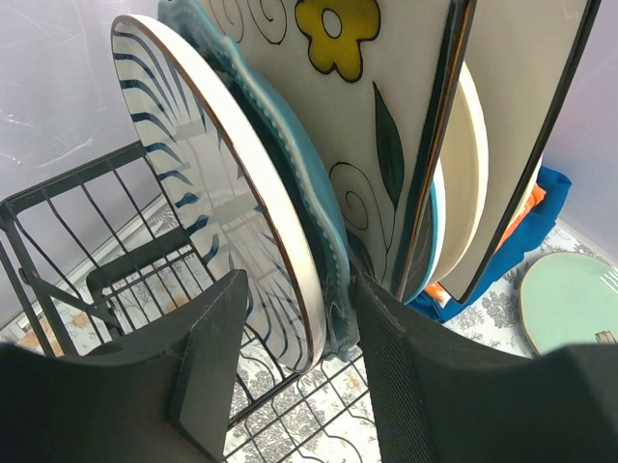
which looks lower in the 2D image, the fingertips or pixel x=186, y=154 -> the fingertips
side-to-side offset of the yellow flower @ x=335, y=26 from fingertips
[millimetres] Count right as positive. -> 13
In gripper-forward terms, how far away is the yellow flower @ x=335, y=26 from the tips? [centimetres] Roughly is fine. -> 6
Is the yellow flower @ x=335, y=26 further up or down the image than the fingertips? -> up
